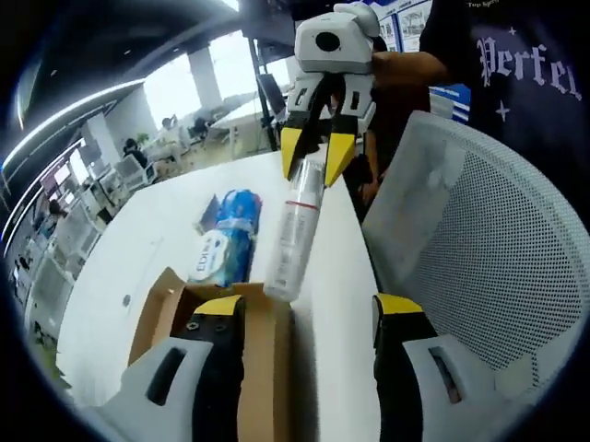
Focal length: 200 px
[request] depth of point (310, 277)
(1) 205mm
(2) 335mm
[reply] 2
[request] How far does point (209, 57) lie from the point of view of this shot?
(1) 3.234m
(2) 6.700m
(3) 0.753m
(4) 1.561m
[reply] 1
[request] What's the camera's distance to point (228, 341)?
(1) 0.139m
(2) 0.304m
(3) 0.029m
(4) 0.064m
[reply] 4
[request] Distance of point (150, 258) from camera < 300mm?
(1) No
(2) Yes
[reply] 1
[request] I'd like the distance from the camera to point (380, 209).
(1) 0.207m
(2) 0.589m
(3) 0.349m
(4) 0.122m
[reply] 3
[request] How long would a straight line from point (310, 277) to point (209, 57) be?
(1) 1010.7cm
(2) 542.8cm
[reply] 2
